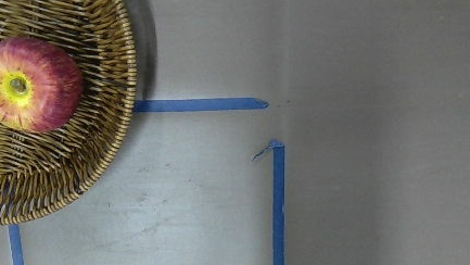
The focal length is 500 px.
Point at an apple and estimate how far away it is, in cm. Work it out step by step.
Position in the image: (27, 79)
Endpoints: (8, 126), (50, 44)
Span in pixels = √((50 − 8)² + (126 − 44)²) = 92 px
Physical span ≈ 6.7 cm
Distance = focal length × physical span / span in pixels = 500 × 6.7 / 92 = 36.4 cm
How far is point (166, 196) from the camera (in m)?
0.440
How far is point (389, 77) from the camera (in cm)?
40.8
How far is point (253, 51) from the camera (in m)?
0.406
